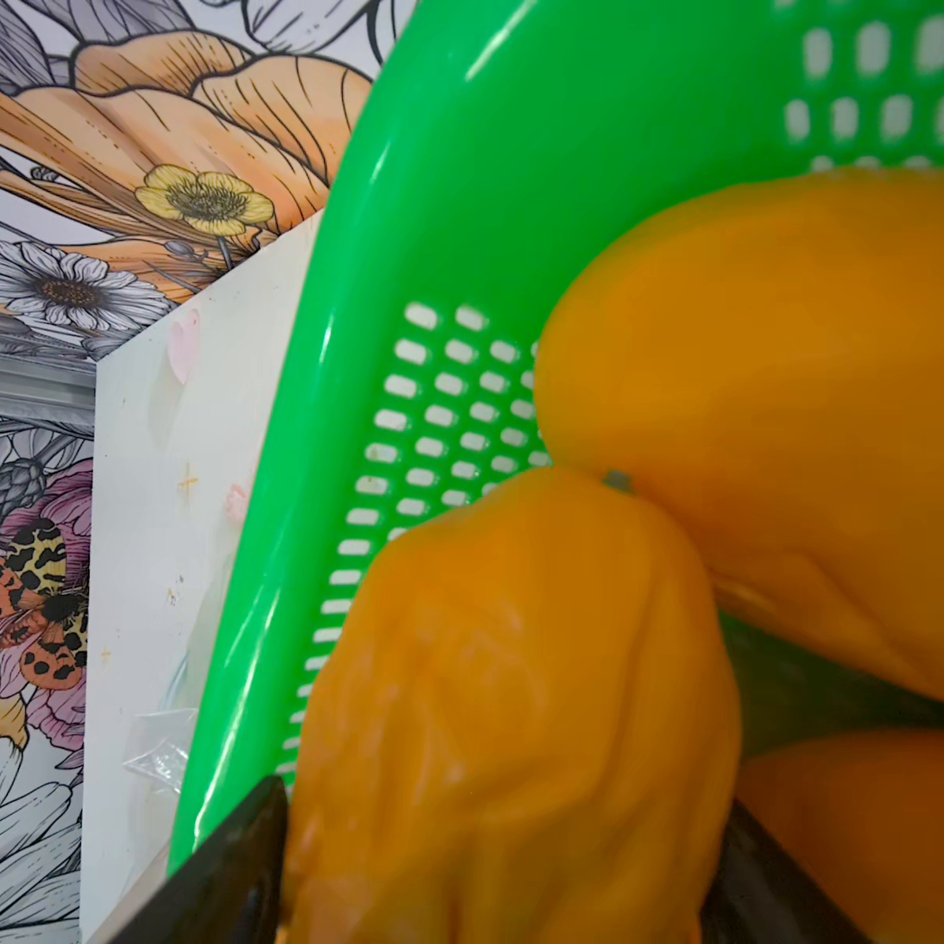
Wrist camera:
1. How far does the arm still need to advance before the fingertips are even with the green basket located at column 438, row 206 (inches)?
Around 2.3 in to go.
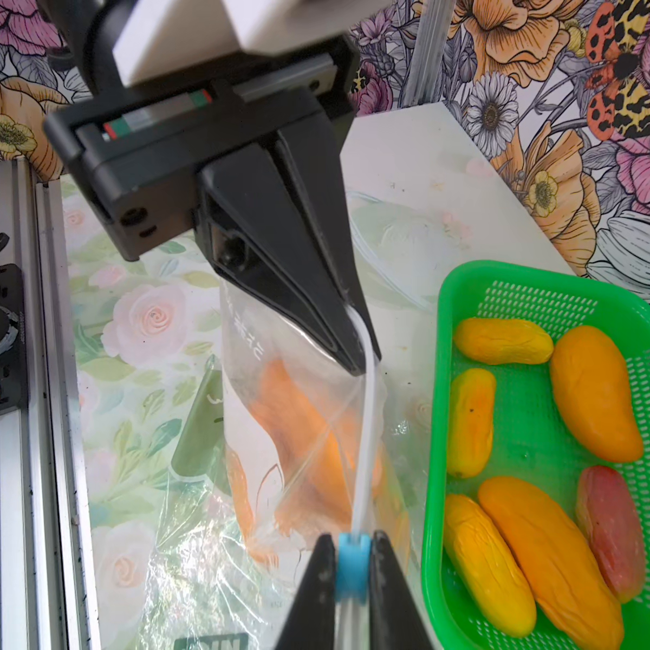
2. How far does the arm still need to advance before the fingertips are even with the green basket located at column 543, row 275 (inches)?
Around 14.3 in to go.
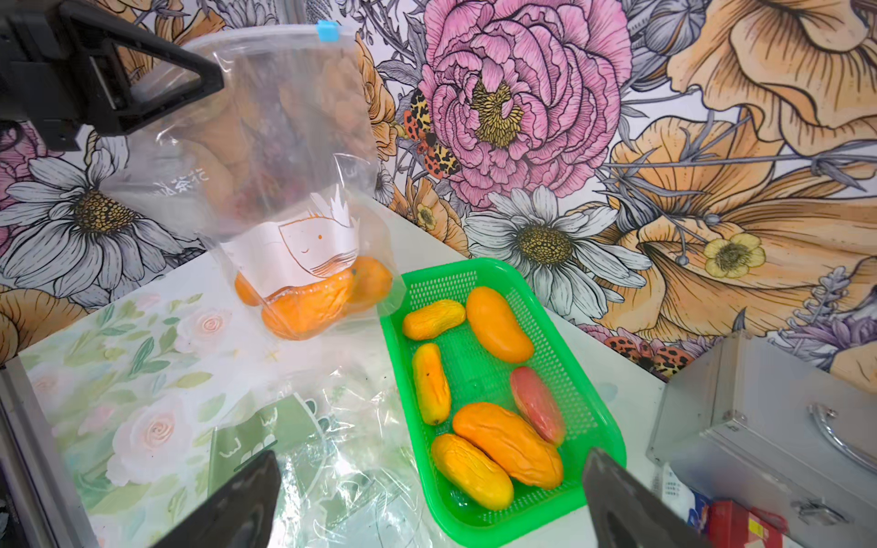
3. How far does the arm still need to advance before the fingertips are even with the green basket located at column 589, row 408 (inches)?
Around 10.0 in to go.
